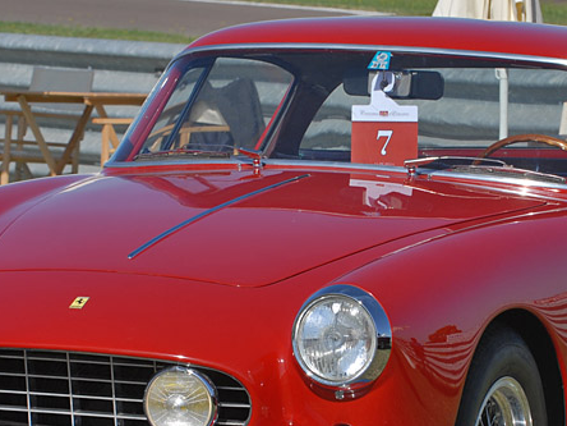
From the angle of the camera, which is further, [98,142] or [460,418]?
[98,142]

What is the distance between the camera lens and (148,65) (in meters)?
21.2

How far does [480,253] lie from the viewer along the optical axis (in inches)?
297

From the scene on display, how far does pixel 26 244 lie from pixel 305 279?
1040 millimetres

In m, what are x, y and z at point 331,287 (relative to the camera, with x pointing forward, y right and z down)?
(7.06, 0.11, 0.17)

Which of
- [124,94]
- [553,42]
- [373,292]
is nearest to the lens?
[373,292]

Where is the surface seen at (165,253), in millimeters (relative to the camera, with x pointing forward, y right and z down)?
(7713, -292, 101)

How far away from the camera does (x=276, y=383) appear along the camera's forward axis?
277 inches

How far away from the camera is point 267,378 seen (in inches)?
277

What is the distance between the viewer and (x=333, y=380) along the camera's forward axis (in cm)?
697

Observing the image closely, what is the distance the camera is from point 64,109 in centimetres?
2286

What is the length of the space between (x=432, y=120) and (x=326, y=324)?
2285 mm

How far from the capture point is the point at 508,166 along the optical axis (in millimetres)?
8908

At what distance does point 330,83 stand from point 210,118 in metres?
0.44

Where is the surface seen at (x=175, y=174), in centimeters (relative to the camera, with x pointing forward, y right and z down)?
(928, -32, -11)

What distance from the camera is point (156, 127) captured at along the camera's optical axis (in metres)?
9.77

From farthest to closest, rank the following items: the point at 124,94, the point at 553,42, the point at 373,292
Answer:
the point at 124,94 → the point at 553,42 → the point at 373,292

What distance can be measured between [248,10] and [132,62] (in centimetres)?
2192

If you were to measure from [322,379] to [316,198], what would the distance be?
153 cm

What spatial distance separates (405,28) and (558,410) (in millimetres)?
1926

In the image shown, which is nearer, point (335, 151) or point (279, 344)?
point (279, 344)

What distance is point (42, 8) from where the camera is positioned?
41.6 metres
